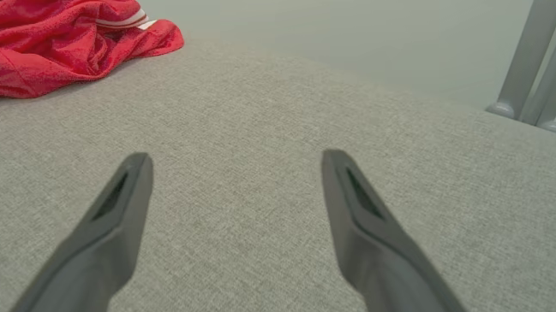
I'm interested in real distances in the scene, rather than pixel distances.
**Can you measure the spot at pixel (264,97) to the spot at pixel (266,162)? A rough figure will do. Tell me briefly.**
Straight line: 4 in.

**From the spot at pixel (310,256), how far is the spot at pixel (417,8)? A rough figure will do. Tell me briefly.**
Just about 22 in.

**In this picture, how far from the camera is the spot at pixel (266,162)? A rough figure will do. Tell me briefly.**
11 in from the camera.

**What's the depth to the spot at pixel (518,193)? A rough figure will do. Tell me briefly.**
Around 11 in.

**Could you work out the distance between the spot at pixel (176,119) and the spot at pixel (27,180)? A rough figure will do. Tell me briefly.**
That's roughly 5 in.

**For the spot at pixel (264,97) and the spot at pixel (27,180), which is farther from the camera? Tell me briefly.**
The spot at pixel (264,97), it's more distant.

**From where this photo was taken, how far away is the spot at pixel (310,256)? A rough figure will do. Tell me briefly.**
Its depth is about 9 in.

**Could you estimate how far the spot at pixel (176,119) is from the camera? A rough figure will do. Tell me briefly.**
I'd say 13 in.

